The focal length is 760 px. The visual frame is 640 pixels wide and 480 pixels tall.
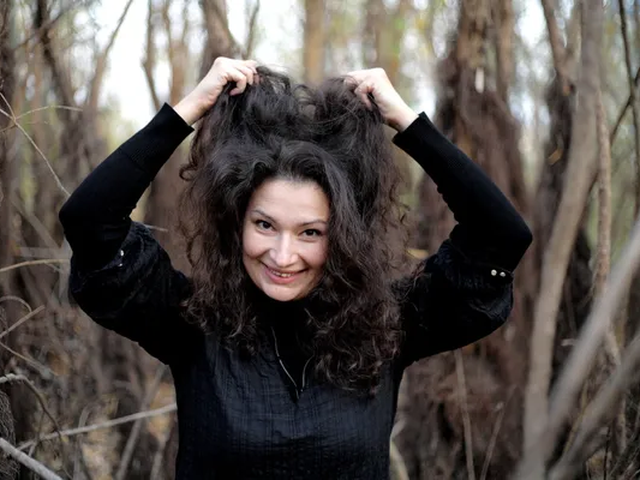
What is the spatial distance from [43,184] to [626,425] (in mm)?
3372

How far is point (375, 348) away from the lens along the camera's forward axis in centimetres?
180

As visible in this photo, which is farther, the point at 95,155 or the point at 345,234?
the point at 95,155

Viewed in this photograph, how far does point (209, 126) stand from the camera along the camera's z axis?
1.87 meters

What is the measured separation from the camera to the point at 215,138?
6.12ft

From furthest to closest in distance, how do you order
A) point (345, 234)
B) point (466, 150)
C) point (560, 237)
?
1. point (466, 150)
2. point (345, 234)
3. point (560, 237)

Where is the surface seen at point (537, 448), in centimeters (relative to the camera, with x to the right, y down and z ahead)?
(26, 25, 91)

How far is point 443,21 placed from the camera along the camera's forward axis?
3.82m

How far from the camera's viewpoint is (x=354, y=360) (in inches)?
70.3

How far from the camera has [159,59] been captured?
5.29 meters

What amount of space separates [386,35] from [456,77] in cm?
341

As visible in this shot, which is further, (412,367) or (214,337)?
(412,367)

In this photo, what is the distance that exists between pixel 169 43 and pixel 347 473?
2.96 metres

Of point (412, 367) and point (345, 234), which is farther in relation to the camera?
point (412, 367)

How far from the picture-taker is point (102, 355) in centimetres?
422

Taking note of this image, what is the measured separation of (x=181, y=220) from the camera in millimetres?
1989

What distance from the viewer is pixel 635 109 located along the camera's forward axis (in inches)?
85.6

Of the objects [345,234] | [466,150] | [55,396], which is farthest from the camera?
[466,150]

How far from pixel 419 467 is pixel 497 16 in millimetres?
2079

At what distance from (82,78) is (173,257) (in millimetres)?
1728

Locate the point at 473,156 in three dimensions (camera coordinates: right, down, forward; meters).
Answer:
(0.70, -0.38, 3.46)

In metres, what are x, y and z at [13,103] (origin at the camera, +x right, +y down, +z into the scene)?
(-0.98, -0.44, 2.41)

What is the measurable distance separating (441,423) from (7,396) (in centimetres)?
200
